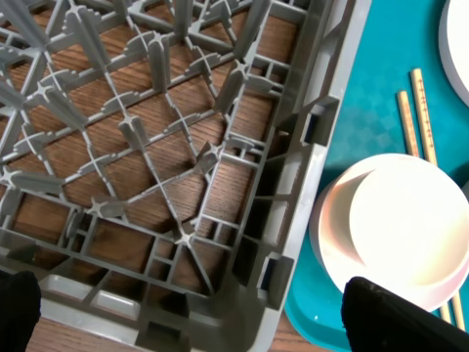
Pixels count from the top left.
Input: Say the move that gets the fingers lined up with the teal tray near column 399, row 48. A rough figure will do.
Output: Right: 0.19 metres, up: 0.05 metres.
